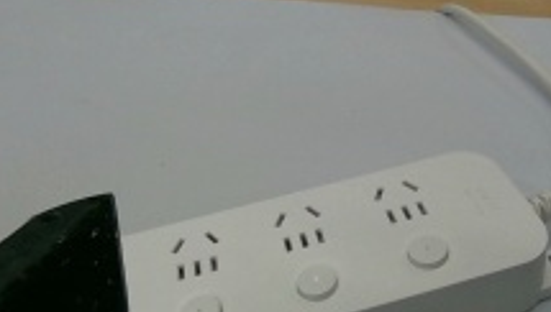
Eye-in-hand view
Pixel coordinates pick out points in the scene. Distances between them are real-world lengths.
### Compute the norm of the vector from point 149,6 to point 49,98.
0.150 m

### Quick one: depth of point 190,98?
0.368 m

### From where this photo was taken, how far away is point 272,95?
0.355 m

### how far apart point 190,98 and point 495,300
0.236 m

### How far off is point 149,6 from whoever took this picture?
0.510 m

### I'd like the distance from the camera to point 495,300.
0.197 m

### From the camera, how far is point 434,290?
0.187 m

